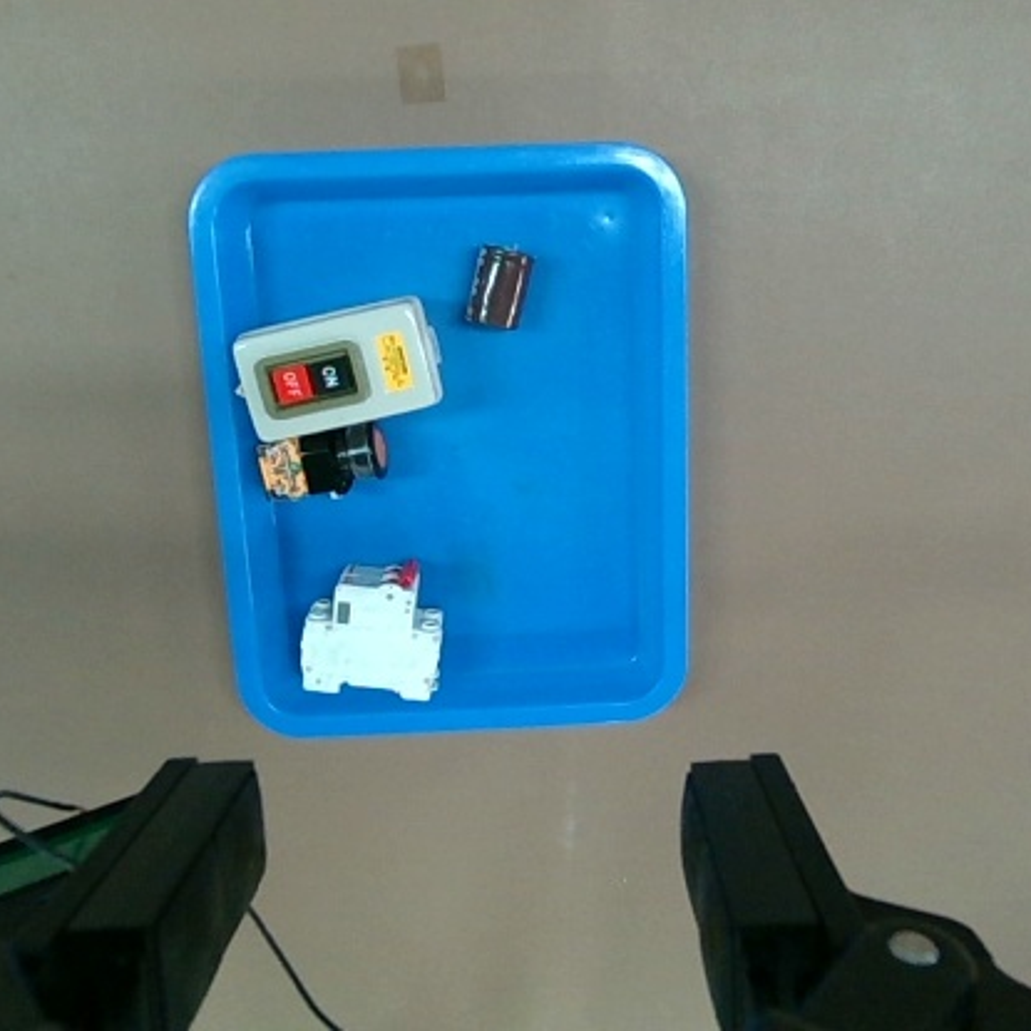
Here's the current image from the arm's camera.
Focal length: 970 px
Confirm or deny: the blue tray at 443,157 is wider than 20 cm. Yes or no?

Yes.

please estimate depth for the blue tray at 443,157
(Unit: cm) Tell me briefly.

Approximately 50.1 cm.

